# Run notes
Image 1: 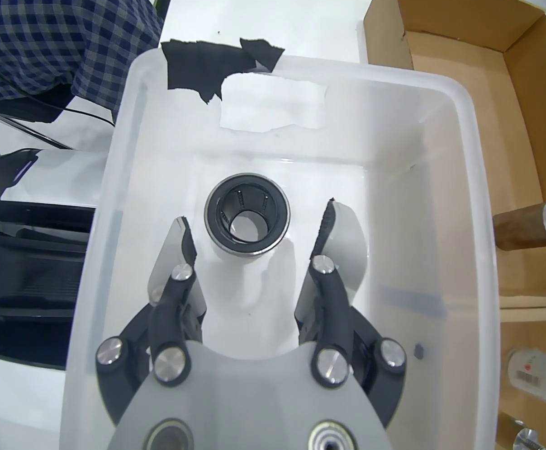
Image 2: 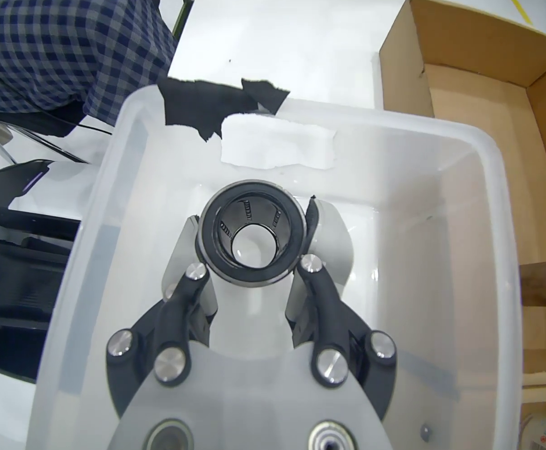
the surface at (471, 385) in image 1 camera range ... 4.0in
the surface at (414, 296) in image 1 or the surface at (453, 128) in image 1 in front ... the surface at (453, 128) in image 1
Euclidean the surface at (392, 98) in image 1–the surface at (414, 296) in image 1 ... 5.1in
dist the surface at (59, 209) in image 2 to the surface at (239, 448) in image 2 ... 22.7in
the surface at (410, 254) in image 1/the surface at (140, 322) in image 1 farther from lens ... the surface at (410, 254) in image 1
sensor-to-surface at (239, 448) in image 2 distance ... 1.8in
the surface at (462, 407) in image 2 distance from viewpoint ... 3.9in
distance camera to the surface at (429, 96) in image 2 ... 6.0in
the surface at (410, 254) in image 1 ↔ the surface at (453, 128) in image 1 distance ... 3.3in
